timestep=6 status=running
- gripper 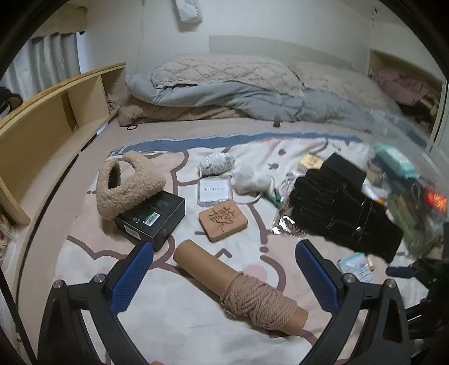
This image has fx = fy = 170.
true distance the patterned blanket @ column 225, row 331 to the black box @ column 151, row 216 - 20.5 cm
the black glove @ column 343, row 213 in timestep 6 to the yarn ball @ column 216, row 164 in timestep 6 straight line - 28.5 cm
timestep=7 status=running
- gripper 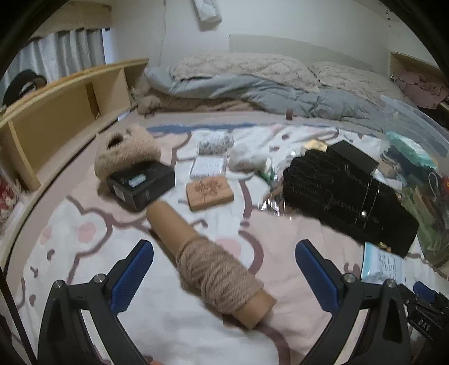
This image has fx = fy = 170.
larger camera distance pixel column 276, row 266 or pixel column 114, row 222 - Pixel column 114, row 222
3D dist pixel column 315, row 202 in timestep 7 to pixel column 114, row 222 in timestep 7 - 32.2 cm
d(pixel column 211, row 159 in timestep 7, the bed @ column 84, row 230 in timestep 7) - 29.2 cm
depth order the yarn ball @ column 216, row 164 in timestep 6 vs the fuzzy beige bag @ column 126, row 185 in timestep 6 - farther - The yarn ball
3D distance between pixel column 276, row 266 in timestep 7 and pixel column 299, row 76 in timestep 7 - 77.3 cm
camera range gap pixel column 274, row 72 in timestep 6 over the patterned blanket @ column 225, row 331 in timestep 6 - 44.3 cm
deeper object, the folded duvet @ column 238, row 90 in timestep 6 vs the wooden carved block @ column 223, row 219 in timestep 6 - The folded duvet
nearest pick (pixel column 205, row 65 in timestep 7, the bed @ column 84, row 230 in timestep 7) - The bed @ column 84, row 230 in timestep 7
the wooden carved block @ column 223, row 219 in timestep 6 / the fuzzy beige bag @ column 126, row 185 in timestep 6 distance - 17.3 cm
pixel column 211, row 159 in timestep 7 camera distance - 36.8 cm
